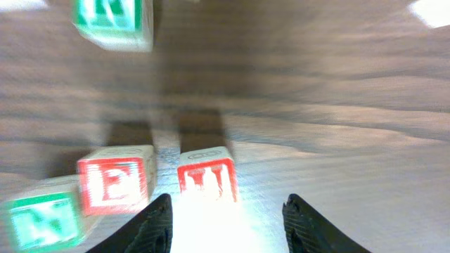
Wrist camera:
Tell me how far the end effector's fingertips are from the cube at pixel (49,227).
Around 9.2 centimetres, I'd say.
Compute the depth of the block at pixel (117,169) in camera coordinates.
Maybe 11.6 centimetres.
Which way is the block at pixel (117,169), left or right of the gripper jaws?
Should be left.
